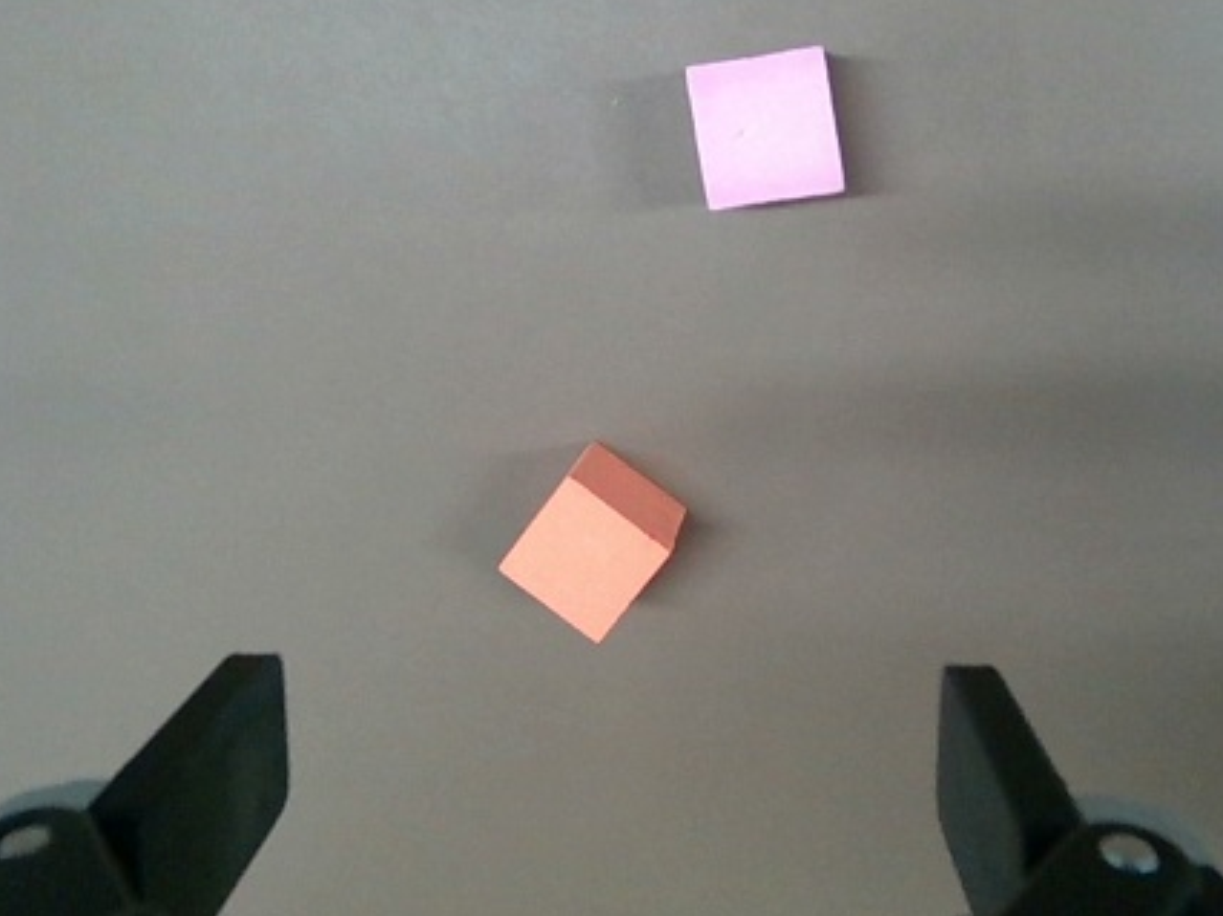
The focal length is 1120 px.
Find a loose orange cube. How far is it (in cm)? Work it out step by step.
Pixel: (592, 541)
Endpoints: (548, 606), (648, 477)
Apparent size = √((648 - 548)² + (606 - 477)²) = 163 px
True size ≈ 8.0 cm
Distance from the camera = focal length × true size / apparent size = 1120 × 8.0 / 163 = 55.0 cm
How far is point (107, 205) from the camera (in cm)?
57.9
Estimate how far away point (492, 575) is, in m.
0.590
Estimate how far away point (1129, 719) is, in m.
0.565
